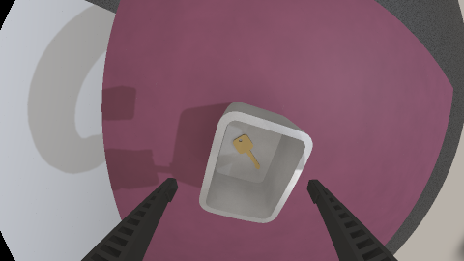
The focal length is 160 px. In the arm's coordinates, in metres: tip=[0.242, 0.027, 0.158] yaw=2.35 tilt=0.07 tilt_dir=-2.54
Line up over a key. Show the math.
Key: at (246, 148)
Spot straight below the gripper: (242, 148)
Error right in the image ≈ 0.004 m
Error up in the image ≈ 0.000 m
Image right, in the arm's axes = (cos(yaw), sin(yaw)) = (cos(2.35), sin(2.35)) = (-0.703, 0.711)
Image up, in the arm's axes = (-sin(yaw), cos(yaw)) = (-0.711, -0.703)
Move = error right · image right + error up · image up = 0.004 · (-0.703, 0.711) + 0.000 · (-0.711, -0.703) = (-0.003, 0.003) m
Target = tip + move = (0.242, 0.027) + (-0.003, 0.003) = (0.239, 0.030) m
Distance to move = √((-0.003)² + 0.003²) = 0.004 m
Lined up already (within 0.02 m)? 0.004 < 0.02, so yes
